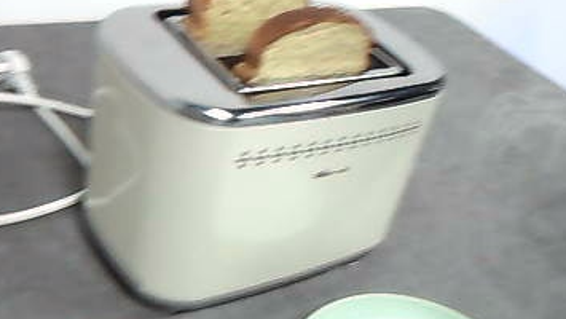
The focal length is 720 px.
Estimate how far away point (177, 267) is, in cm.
50.7
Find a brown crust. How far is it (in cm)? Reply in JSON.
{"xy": [300, 18], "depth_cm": 45.9}
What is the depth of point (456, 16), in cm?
133.6
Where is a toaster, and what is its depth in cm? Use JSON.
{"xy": [233, 189], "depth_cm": 47.2}
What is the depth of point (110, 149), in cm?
50.5
